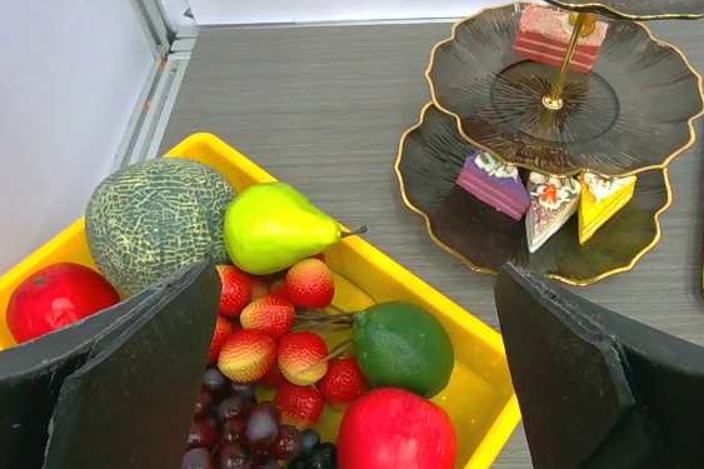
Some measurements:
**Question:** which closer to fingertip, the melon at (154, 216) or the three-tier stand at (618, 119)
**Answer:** That's the melon.

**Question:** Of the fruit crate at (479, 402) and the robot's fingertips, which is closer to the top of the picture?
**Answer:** The robot's fingertips are closer to the top edge than the fruit crate at (479, 402).

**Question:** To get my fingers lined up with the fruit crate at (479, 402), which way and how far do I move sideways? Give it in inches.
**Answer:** About 3.4 in right.

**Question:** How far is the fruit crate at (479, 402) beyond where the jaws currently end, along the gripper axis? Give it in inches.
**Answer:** 1.8 in ahead.

